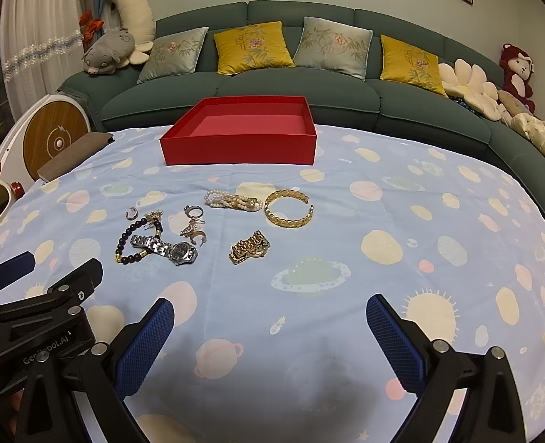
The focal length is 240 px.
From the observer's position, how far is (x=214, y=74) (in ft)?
3.43

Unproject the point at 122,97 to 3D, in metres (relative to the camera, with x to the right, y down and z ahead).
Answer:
(-0.800, -0.678, 0.959)

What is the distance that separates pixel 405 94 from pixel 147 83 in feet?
4.42

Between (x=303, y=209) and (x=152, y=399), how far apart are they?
0.813 feet

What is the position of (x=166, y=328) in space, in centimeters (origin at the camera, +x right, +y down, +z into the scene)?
(-4.9, 5.0, 9.4)

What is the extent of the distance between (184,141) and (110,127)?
109.6cm

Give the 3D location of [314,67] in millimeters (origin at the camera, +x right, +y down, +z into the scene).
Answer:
(238, -862, 1107)

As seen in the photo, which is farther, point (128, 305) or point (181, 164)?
point (181, 164)

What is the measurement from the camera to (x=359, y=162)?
36.2 cm

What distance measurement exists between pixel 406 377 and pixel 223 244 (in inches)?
8.13

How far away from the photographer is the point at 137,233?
25.2 cm

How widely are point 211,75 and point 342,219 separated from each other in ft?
3.80

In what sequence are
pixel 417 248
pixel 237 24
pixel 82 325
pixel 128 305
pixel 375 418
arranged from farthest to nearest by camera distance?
pixel 237 24 → pixel 417 248 → pixel 128 305 → pixel 375 418 → pixel 82 325

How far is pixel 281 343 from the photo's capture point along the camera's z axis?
165 mm

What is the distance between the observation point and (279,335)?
170mm

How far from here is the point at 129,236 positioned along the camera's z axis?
0.25 meters

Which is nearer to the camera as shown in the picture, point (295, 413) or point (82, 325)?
point (82, 325)

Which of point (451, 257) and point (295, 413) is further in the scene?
point (451, 257)

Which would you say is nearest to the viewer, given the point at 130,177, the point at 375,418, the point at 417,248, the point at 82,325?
the point at 82,325

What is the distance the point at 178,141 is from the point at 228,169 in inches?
3.59

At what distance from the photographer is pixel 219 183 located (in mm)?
313

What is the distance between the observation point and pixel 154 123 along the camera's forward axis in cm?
98.3

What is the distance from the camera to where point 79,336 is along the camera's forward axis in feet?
0.23
